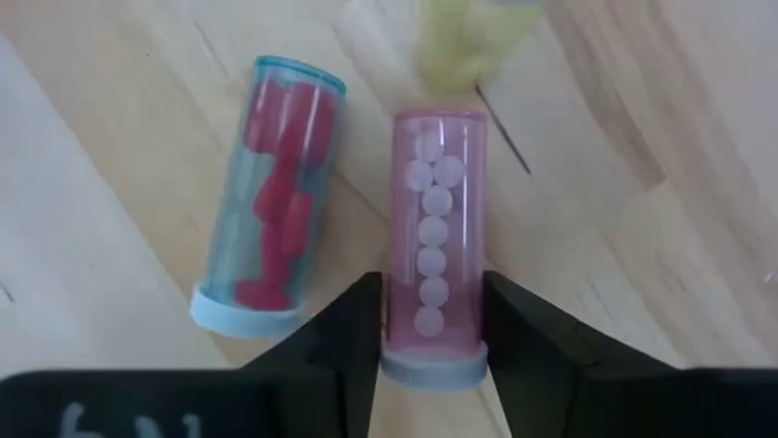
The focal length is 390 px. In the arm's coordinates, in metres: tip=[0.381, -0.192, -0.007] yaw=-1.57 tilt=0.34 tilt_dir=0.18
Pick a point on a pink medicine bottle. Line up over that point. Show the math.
Pink medicine bottle: pixel (435, 230)
Where the gripper would land: (429, 288)
Gap right in the image ~ 0.000 m
Gap up in the image ~ 0.018 m
Image right, in the arm's axes = (cos(yaw), sin(yaw)) = (cos(-1.57), sin(-1.57)) = (0.001, -1.000)
Image up, in the arm's axes = (-sin(yaw), cos(yaw)) = (1.000, 0.001)
Move = gap right * image right + gap up * image up = 0.000 * (0.001, -1.000) + 0.018 * (1.000, 0.001) = (0.018, 0.000) m
Target = tip + move = (0.381, -0.192) + (0.018, 0.000) = (0.399, -0.192) m
Distance to move = sqrt(0.018**2 + 0.000**2) = 0.018 m
Already lined up (within 0.02 m)? 0.018 < 0.02, so yes
